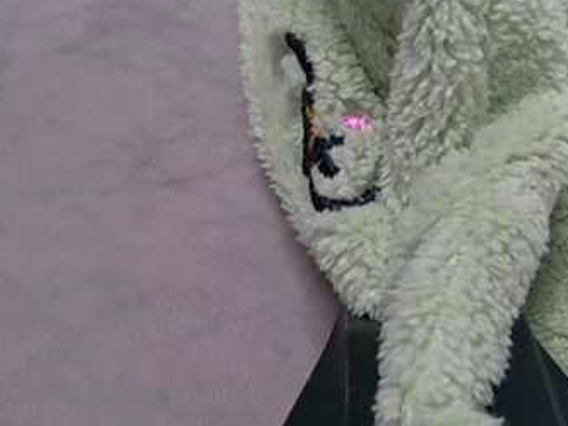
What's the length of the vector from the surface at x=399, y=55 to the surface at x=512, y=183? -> Approximately 2.2 cm.
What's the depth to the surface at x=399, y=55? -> Approximately 8.4 cm.
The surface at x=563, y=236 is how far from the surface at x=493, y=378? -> Approximately 3.3 cm.
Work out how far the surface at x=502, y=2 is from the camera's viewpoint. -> Approximately 7.4 cm.
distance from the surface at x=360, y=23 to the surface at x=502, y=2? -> Approximately 2.2 cm.
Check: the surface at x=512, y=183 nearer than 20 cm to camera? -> Yep.
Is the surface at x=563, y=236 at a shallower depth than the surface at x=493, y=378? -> Nope.
